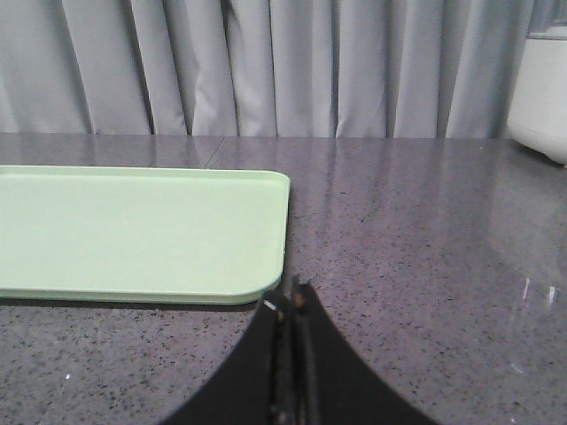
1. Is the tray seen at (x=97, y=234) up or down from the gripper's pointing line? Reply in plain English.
It's down in the gripper's frame.
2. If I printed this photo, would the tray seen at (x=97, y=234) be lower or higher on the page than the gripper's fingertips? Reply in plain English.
The tray seen at (x=97, y=234) is higher in the photo.
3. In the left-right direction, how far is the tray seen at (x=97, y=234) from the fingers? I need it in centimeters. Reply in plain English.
Something like 16.6 centimetres left.
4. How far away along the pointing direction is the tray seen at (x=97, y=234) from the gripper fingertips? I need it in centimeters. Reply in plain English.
Approximately 25.4 centimetres.
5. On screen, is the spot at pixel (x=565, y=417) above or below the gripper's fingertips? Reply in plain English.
The spot at pixel (x=565, y=417) appears below the gripper's fingertips in the photo.
